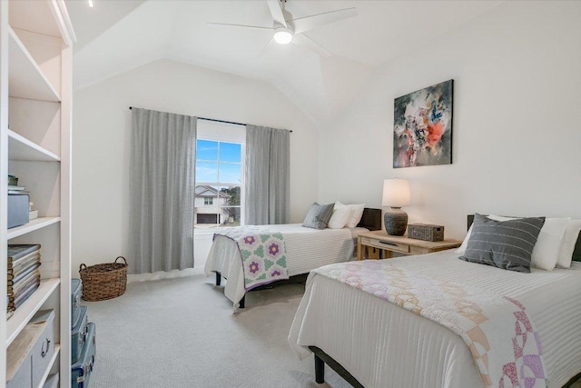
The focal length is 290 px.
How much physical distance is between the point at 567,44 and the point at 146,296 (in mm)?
4425

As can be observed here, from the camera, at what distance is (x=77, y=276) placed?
3311 mm

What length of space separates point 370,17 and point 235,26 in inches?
54.2

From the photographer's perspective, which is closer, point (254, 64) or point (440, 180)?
point (440, 180)

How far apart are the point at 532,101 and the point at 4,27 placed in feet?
10.6

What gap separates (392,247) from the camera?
2.92 metres

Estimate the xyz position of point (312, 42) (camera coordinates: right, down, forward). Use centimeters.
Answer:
(22, -149, 281)

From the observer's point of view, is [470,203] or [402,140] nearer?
[470,203]

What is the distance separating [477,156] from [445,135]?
39 cm

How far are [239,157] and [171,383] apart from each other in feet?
10.6

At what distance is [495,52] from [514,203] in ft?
4.57

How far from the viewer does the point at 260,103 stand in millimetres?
4480

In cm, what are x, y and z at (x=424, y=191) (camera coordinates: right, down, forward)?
(153, -3, 326)

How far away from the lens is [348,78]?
3.98m

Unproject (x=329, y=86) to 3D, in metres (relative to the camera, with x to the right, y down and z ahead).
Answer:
(0.54, -1.50, 4.00)

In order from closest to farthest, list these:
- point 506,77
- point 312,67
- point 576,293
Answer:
point 576,293 < point 506,77 < point 312,67

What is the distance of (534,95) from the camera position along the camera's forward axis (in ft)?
7.82

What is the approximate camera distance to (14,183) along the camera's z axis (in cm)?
116

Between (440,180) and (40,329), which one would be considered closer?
(40,329)

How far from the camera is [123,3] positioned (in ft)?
7.87

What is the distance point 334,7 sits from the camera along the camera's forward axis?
275 centimetres

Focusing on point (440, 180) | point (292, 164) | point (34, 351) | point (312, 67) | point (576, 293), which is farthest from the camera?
point (292, 164)

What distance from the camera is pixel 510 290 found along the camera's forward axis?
1396 mm
